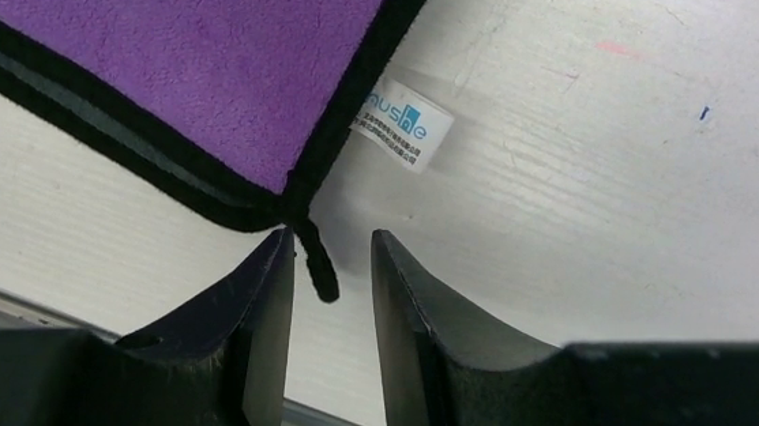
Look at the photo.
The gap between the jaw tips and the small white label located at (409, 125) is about 5 cm.
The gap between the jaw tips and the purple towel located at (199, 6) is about 8 cm.
